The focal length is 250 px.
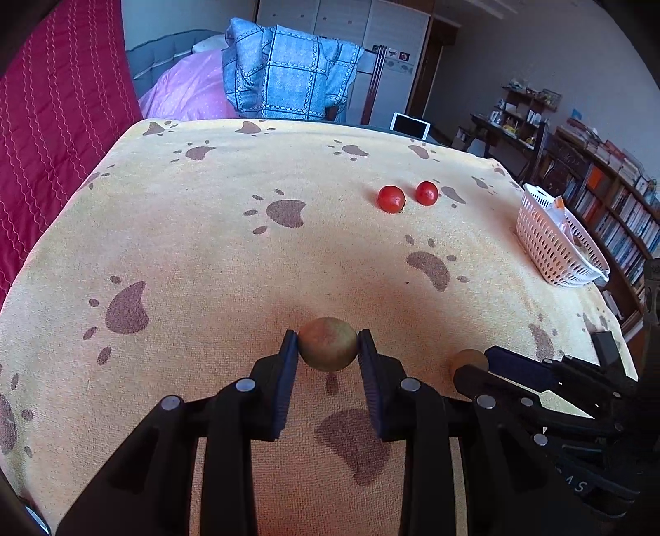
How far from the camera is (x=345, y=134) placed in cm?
39.3

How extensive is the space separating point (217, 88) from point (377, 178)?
937 millimetres

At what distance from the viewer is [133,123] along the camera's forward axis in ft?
2.023

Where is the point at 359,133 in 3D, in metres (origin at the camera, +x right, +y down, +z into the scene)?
(0.057, -0.248, 0.403)

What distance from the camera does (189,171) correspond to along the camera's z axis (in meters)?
0.245

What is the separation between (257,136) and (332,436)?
0.384 meters

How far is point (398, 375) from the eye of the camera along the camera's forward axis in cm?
8.5

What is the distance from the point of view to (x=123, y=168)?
0.221m

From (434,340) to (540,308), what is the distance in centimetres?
16.6

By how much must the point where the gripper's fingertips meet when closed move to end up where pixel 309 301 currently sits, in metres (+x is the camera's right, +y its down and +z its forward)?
(-0.012, -0.015, 0.041)

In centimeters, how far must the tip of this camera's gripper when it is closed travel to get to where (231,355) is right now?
5.8

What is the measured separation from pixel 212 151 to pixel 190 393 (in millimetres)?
288

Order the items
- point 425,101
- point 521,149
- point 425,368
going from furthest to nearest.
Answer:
point 425,101 > point 521,149 > point 425,368

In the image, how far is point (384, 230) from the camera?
0.779 ft

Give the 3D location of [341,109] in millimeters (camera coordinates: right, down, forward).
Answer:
(47, -565, 748)

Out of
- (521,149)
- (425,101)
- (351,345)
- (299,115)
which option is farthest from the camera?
(425,101)

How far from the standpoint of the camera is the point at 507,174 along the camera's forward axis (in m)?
0.459

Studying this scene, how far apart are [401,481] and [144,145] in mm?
462

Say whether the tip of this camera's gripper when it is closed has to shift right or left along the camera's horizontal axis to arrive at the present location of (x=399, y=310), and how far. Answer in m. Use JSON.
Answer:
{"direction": "right", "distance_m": 0.052}

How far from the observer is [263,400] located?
74 mm

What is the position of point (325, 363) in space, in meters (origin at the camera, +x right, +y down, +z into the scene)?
(-0.001, 0.041, 0.110)

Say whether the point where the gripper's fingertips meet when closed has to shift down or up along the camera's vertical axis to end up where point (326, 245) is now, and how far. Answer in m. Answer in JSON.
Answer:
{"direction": "up", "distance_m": 0.057}

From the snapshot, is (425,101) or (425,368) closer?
(425,368)

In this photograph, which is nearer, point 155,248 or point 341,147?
point 155,248

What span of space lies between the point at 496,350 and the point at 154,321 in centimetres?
22.5

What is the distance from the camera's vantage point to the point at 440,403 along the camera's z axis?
67mm
